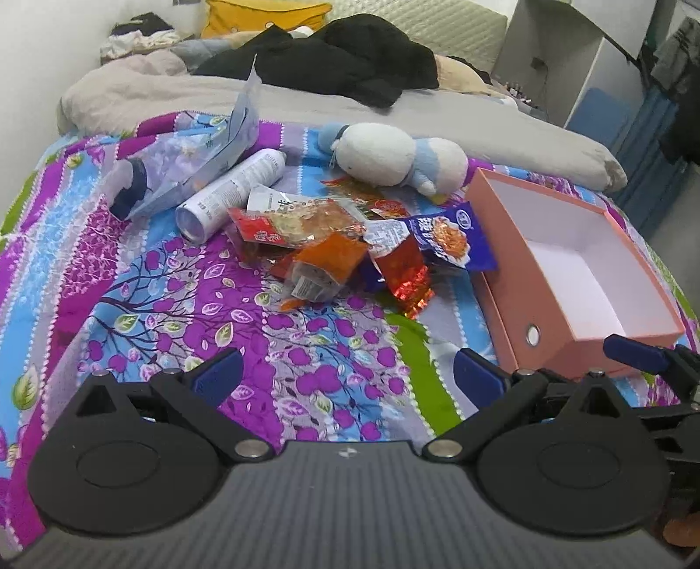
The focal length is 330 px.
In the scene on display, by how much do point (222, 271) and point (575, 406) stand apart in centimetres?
36.6

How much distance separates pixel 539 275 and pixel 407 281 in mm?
153

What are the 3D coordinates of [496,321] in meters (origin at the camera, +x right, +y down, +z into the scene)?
(0.182, 0.057, 0.378)

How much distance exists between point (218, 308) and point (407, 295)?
8.36 inches

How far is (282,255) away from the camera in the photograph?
39.7 cm

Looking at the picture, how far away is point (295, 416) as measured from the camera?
27.4 cm

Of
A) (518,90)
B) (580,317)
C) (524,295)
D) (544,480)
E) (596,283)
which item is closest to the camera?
(544,480)

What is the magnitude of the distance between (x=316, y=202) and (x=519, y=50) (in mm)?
2211

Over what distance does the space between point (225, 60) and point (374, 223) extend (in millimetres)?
646

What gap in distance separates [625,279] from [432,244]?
42.4 centimetres

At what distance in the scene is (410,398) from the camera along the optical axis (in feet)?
1.02

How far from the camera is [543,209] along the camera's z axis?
1.676 feet

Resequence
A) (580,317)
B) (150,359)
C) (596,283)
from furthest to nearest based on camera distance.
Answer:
(596,283)
(580,317)
(150,359)

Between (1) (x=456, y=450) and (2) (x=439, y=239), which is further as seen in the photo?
(2) (x=439, y=239)

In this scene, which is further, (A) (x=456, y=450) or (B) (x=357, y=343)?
(B) (x=357, y=343)

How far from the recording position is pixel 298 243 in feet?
1.23

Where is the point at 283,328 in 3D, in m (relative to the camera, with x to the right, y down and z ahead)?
(-0.070, 0.056, 0.338)

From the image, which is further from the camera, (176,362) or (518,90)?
(518,90)

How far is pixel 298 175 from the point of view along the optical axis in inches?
21.18

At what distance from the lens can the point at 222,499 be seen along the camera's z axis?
0.04m

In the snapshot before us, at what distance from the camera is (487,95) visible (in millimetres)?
1097

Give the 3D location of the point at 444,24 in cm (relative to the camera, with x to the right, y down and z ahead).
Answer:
(56.6, -150.0, 147.3)

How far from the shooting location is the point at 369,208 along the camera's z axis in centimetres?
48.9
